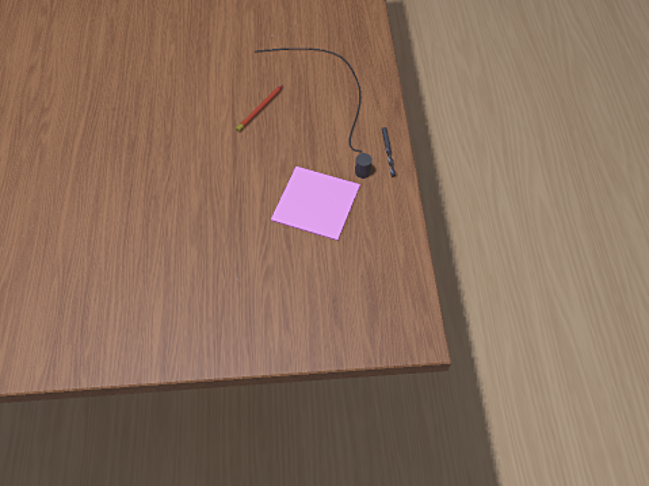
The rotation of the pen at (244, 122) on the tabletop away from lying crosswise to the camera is 55°.
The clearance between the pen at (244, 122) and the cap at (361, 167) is 184 millimeters.
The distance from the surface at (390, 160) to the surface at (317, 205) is 133 millimeters.
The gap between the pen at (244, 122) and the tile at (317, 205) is 111 millimeters.
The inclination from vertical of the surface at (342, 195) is 90°.
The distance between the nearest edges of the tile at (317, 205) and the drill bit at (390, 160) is 49 millimeters.
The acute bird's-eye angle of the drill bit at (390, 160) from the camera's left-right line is 84°.
